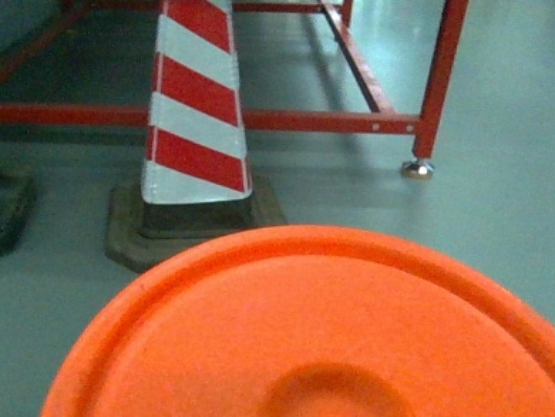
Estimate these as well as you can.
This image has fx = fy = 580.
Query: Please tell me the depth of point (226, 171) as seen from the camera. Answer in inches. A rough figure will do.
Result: roughly 42 in
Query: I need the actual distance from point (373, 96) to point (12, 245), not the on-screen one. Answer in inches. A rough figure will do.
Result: roughly 39 in
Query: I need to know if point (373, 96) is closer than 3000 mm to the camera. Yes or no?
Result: yes
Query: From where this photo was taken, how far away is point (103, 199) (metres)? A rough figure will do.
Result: roughly 1.27 m
